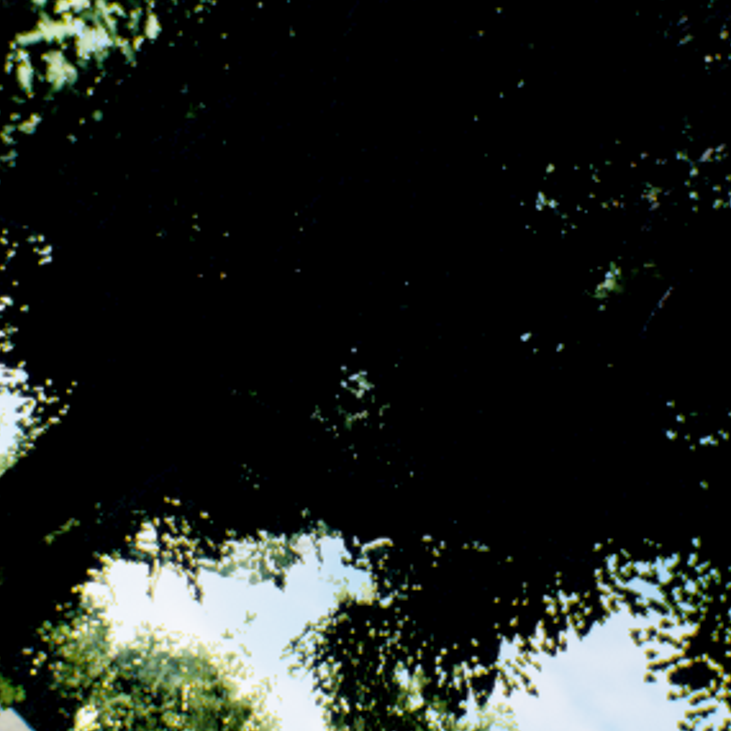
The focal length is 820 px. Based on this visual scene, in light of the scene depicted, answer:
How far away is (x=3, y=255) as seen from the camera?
20415mm

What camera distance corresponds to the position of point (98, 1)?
11780mm

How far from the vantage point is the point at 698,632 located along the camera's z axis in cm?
1819

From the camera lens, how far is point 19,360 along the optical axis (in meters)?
19.9

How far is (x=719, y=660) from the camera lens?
17.6 m
